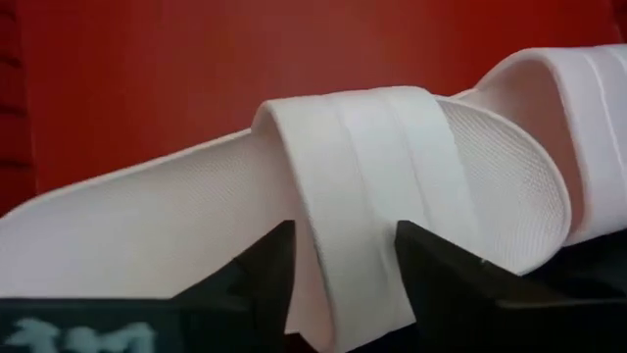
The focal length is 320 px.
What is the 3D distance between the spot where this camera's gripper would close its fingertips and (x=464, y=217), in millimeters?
48

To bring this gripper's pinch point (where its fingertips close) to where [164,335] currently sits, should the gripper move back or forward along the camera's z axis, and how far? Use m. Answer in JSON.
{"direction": "back", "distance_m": 0.073}

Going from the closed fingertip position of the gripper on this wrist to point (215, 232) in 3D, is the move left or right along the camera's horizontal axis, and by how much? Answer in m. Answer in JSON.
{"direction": "left", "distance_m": 0.053}

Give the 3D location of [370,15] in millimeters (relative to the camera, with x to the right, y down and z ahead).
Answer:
(35, -102, 198)

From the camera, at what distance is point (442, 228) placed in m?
0.116

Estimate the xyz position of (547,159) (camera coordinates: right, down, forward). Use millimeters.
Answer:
(100, -8, 136)

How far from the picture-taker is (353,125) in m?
0.114

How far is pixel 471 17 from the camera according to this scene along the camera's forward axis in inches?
8.03

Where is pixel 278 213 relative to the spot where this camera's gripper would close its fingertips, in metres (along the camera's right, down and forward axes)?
(-0.025, -0.004, 0.020)

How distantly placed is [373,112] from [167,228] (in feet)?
0.318

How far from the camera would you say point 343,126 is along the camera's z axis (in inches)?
4.44

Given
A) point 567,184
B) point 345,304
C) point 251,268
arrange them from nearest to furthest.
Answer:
point 251,268 < point 345,304 < point 567,184

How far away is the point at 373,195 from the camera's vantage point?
0.358ft

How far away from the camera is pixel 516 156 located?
0.447ft

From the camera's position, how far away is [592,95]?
147 millimetres

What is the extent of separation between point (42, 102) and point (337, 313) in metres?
0.200

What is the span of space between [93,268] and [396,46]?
0.643 ft

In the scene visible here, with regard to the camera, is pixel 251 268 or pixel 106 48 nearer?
pixel 251 268

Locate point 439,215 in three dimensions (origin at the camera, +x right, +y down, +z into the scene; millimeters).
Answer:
(46, 14, 116)

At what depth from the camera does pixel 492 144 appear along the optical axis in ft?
0.447

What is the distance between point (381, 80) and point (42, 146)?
0.651 feet

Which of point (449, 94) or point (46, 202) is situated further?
point (449, 94)

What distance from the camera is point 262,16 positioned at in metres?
0.193

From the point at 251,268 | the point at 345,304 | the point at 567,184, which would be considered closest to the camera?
the point at 251,268

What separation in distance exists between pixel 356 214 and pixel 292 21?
0.142 m

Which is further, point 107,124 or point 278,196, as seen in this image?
point 107,124

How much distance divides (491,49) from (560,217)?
11.9 centimetres
